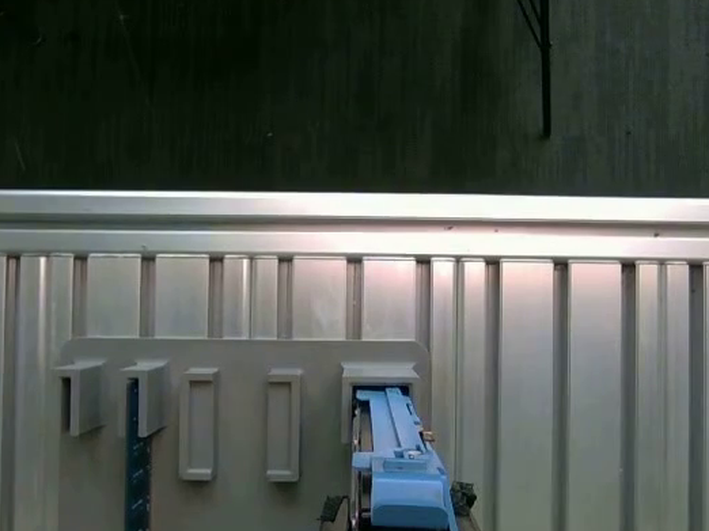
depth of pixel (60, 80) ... 117.3 cm
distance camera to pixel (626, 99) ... 117.0 cm
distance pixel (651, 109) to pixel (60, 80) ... 128.0 cm
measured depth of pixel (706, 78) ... 117.6 cm
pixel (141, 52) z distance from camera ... 117.5 cm
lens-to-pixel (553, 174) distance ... 115.4 cm
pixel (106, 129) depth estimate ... 116.3 cm
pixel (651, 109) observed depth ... 116.9 cm
